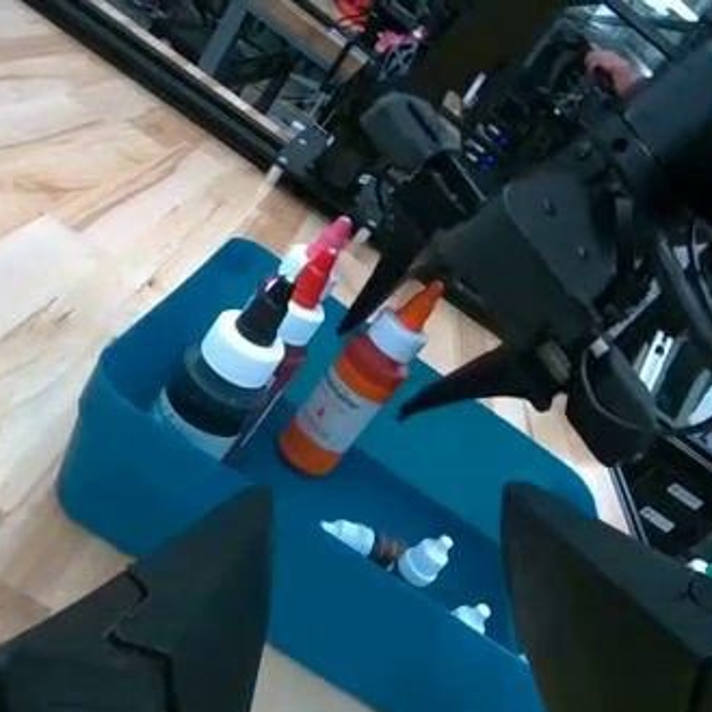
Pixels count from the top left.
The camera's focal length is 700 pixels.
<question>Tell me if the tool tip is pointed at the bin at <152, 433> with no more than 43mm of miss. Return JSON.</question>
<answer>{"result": false}</answer>
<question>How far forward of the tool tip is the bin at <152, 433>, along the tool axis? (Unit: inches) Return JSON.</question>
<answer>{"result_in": 4.9}</answer>
